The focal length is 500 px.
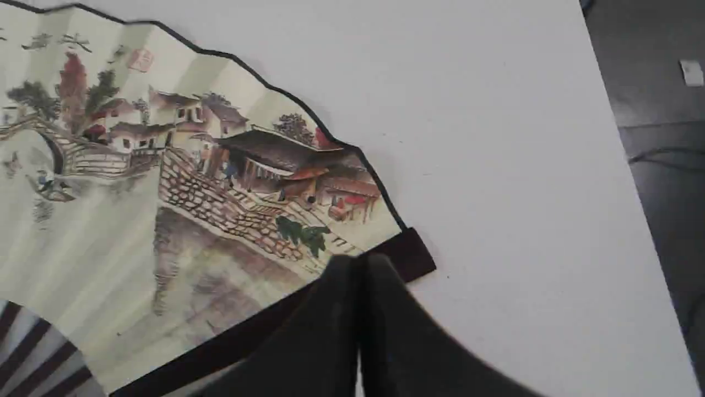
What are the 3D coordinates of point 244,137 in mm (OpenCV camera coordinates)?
(-76, -22, 337)

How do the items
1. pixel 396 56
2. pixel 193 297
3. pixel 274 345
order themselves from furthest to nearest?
pixel 396 56
pixel 193 297
pixel 274 345

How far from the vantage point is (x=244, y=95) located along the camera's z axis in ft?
1.138

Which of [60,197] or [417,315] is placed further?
[60,197]

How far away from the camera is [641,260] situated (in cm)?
33.8

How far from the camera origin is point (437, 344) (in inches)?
2.93

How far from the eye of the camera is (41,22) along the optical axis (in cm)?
35.1

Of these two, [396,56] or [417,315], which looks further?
[396,56]

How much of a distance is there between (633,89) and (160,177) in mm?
1305

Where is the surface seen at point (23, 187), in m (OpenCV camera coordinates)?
(-0.209, 0.012, 0.313)

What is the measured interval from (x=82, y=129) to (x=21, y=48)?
0.078 metres

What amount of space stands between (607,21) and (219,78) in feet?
4.323

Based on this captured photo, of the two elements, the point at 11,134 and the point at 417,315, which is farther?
the point at 11,134

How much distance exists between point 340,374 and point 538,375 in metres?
0.288

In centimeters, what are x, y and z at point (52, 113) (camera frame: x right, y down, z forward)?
(-20.1, -3.7, 33.0)

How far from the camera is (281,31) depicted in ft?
1.209

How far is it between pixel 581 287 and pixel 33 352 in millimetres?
335

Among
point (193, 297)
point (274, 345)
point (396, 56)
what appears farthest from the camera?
point (396, 56)

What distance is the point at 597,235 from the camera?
34.1 cm

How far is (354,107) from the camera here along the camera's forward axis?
355mm

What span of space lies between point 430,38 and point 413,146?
90 mm

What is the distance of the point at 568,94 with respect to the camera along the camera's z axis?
0.373 m

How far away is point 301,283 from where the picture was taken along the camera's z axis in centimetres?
31.1
